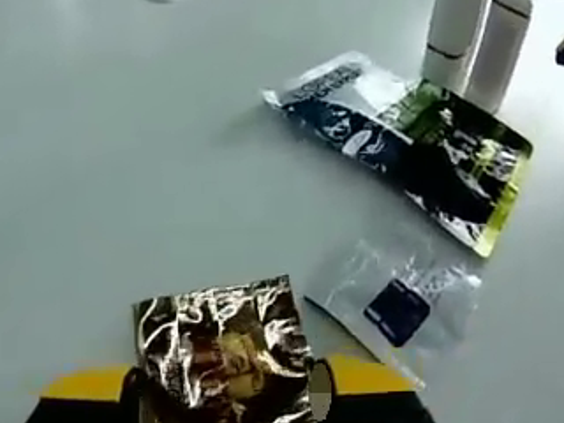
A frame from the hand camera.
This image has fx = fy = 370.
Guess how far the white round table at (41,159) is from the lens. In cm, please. 18.7cm
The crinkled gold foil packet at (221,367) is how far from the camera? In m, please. 0.113m
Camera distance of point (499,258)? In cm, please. 16.1cm
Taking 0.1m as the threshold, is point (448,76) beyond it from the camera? Yes
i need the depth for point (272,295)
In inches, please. 5.3in
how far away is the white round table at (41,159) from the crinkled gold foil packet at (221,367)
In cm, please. 16.6cm
